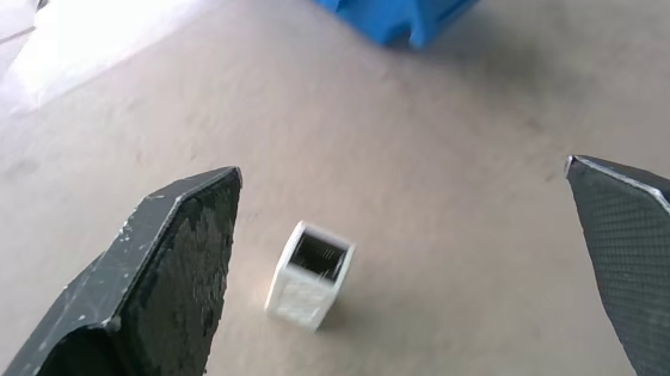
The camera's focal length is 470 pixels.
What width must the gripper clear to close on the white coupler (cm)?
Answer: 1.8 cm
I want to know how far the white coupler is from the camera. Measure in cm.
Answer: 13.1 cm
